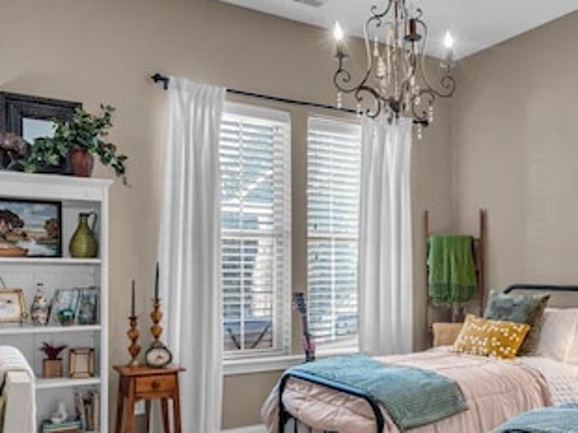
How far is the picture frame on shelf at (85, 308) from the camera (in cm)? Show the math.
Edge pixels: (88, 287), (86, 325)
Physical span ≈ 22.6 cm
Span in pixels = √((88 − 86)² + (325 − 287)²) = 38 px
Focal length ≈ 630 px
Distance from the camera = focal length × physical span / span in pixels = 630 × 22.6 / 38 = 374.7 cm
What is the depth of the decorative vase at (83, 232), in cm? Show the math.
Edge pixels: (83, 212), (83, 259)
Physical span ≈ 27.6 cm
Span in pixels = 259 − 212 = 47 px
Distance from the camera = focal length × physical span / span in pixels = 630 × 27.6 / 47 = 370.0 cm
